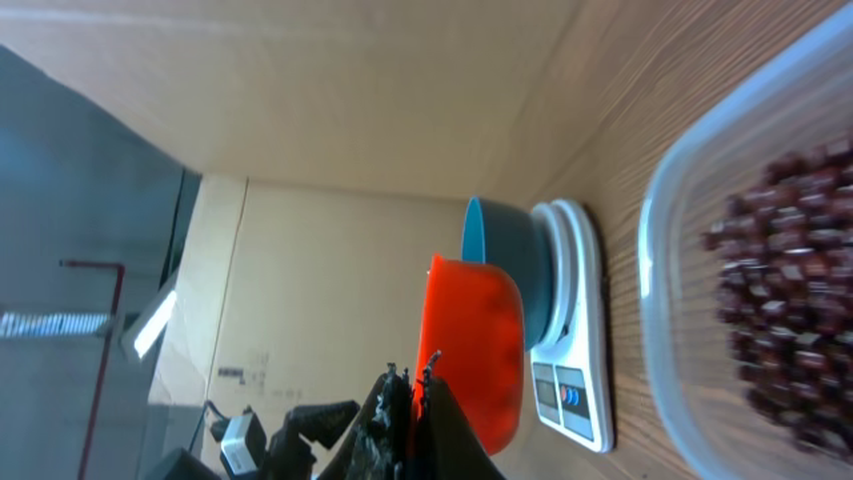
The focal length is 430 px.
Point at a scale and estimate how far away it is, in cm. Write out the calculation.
Pixel: (567, 358)
Endpoints: (557, 200), (575, 441)
Apparent span = √((575 - 557)² + (441 - 200)²) = 242 px
Real span ≈ 21.5 cm
Distance = focal length · real span / apparent span = 430 · 21.5 / 242 = 38.2 cm
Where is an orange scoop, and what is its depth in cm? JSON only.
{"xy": [472, 322], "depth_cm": 11.7}
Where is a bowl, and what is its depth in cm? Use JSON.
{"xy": [504, 238], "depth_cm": 36.7}
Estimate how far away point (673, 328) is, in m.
0.162
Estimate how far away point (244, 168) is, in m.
1.126
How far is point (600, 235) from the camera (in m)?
0.381
